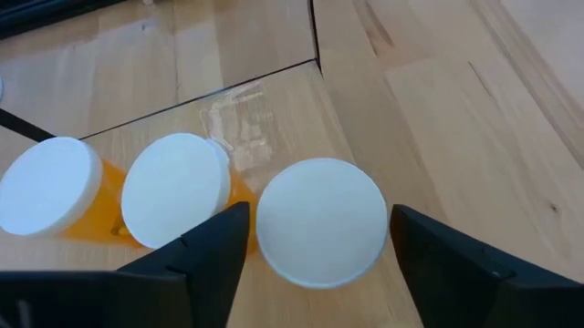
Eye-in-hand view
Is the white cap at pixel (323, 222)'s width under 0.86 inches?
nope

